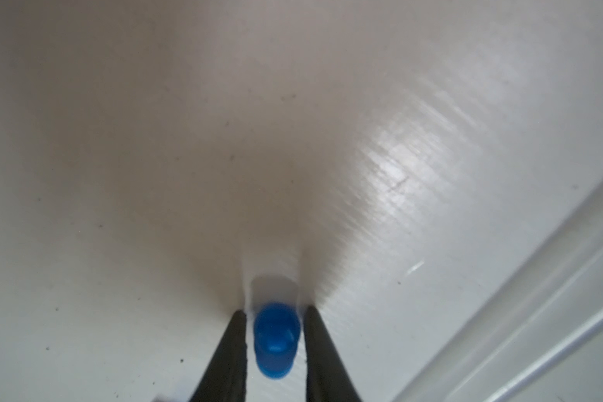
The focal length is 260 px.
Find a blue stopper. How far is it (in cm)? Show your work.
Location: (278, 322)
Opposite edges: (254, 340), (298, 340)
Size in the image = 298 - 254 = 44 px
Real size ≈ 1.5 cm
Distance = focal length * real size / size in the image = 260 * 1.5 / 44 = 8.9 cm
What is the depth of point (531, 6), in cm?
5.5
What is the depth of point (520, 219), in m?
0.074
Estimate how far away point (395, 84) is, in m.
0.064
